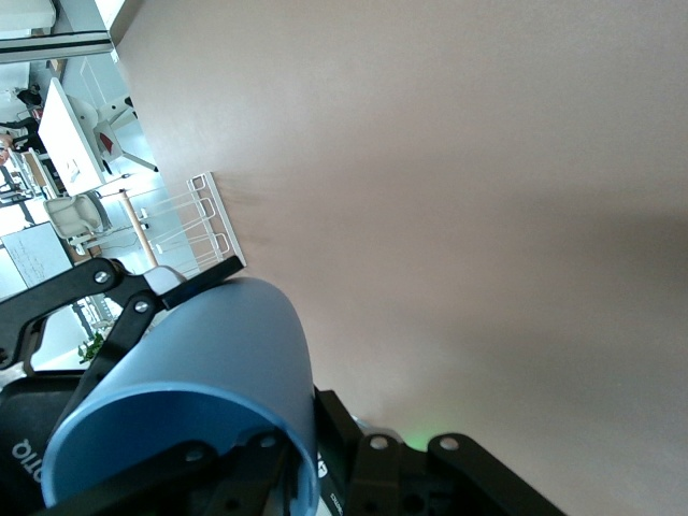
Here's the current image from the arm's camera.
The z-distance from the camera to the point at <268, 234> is 0.82 m.
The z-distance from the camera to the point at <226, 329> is 0.14 m.
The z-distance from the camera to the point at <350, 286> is 0.66 m.
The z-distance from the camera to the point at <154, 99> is 1.00 m.
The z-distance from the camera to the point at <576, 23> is 0.30 m.
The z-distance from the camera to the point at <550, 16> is 0.31 m.
